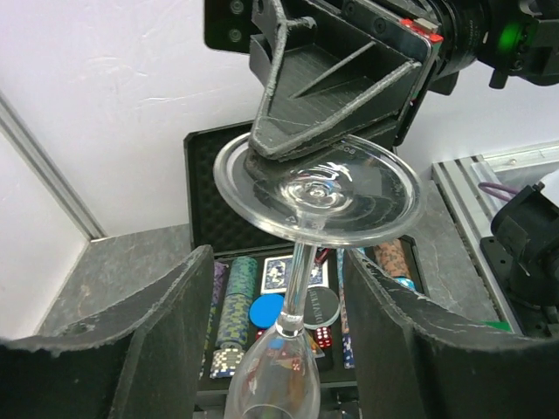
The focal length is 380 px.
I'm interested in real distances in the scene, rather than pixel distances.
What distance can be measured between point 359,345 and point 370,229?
0.038 meters

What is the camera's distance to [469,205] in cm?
60.5

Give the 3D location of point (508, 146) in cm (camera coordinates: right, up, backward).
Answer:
(41.6, 11.5, -67.3)

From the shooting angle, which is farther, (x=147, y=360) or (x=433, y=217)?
(x=433, y=217)

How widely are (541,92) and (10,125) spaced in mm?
907

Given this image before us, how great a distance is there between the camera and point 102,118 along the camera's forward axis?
0.672m

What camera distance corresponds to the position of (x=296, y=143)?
13.1 cm

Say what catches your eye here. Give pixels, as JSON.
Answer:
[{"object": "clear wine glass", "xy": [318, 187]}]

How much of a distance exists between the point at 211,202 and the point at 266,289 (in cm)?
18.7

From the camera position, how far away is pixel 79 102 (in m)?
0.654

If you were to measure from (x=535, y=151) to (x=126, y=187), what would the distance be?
77.6 centimetres

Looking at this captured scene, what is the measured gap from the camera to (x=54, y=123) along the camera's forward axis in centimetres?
68.0

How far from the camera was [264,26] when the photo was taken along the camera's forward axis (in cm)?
19.7

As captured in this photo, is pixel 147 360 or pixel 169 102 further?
pixel 169 102

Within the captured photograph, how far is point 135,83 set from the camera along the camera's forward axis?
24.72 inches

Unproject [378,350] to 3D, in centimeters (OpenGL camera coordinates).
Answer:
(2.5, -3.5, -9.3)

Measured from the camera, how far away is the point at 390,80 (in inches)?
5.86

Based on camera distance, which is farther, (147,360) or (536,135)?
(536,135)
